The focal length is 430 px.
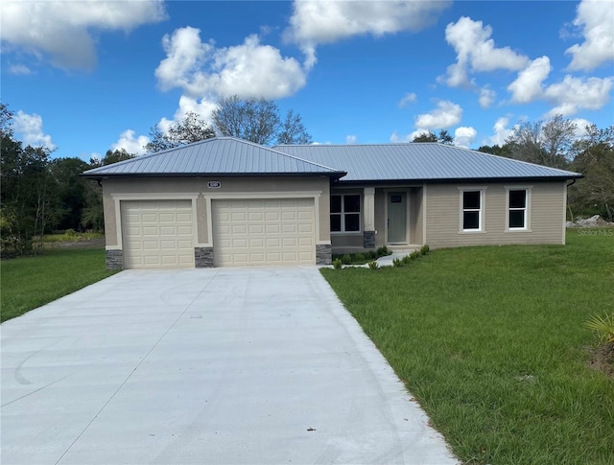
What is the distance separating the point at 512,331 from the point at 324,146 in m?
16.8

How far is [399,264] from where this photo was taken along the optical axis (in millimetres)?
12727

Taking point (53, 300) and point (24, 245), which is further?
point (24, 245)

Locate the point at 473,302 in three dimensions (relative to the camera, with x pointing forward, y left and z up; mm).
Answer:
(7617, -2965, -1248)

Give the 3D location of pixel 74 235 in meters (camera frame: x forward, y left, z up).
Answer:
(39.31, 21.39, -0.26)

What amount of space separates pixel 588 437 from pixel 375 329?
3122 mm

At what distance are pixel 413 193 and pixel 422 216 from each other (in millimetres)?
1402

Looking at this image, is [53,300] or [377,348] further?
[53,300]

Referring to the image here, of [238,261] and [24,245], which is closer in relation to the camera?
[238,261]

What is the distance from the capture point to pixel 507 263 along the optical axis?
484 inches

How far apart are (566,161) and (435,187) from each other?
36.0 m

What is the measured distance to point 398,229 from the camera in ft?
60.3

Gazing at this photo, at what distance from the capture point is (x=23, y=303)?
8.61m

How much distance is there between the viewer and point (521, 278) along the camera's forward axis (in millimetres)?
10117

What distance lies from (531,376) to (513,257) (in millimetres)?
9583

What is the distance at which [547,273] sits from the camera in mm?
10734

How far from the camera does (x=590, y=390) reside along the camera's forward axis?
3891 millimetres

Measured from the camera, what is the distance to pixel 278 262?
13625mm

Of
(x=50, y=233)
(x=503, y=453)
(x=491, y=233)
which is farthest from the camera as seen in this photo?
(x=50, y=233)

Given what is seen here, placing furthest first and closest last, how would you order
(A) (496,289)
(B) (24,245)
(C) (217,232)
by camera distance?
(B) (24,245) → (C) (217,232) → (A) (496,289)

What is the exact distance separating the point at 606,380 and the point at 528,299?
3842 mm

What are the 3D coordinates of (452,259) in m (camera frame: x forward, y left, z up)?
(13.72, -4.66, -0.86)

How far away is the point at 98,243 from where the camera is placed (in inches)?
1284
